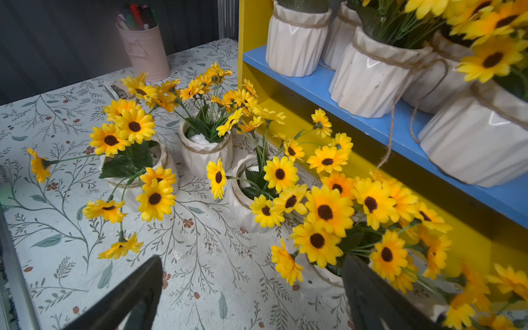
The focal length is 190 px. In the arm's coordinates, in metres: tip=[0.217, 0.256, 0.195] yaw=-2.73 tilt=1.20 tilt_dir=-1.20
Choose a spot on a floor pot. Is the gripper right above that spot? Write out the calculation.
Floor pot: pixel (347, 21)
Going straight down, the gripper lands at: (241, 310)
Offset right in the image ≈ 0.141 m
Offset up in the image ≈ 0.331 m
Image right, in the arm's axes = (cos(yaw), sin(yaw)) = (cos(-2.73), sin(-2.73)) = (-0.916, -0.400)
Image up, in the arm's axes = (-sin(yaw), cos(yaw)) = (0.400, -0.916)
Move = offset right × image right + offset up × image up = 0.141 × (-0.916, -0.400) + 0.331 × (0.400, -0.916) = (0.003, -0.360) m
Goal = tip + move = (0.217, 0.256) + (0.003, -0.360) = (0.220, -0.104) m
Distance to move = √(0.003² + (-0.360)²) = 0.360 m
Lined up (within 0.02 m)? 0.360 ≥ 0.02, so no
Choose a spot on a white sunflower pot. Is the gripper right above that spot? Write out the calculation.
White sunflower pot: pixel (296, 39)
Going straight down, the gripper lands at: (241, 310)
Offset right in the image ≈ 0.055 m
Offset up in the image ≈ 0.281 m
Image right, in the arm's axes = (cos(yaw), sin(yaw)) = (cos(-2.73), sin(-2.73)) = (-0.916, -0.400)
Image up, in the arm's axes = (-sin(yaw), cos(yaw)) = (0.400, -0.916)
Move = offset right × image right + offset up × image up = 0.055 × (-0.916, -0.400) + 0.281 × (0.400, -0.916) = (0.062, -0.279) m
Goal = tip + move = (0.217, 0.256) + (0.062, -0.279) = (0.279, -0.023) m
Distance to move = √(0.062² + (-0.279)²) = 0.286 m
Lined up (within 0.02 m)? 0.286 ≥ 0.02, so no
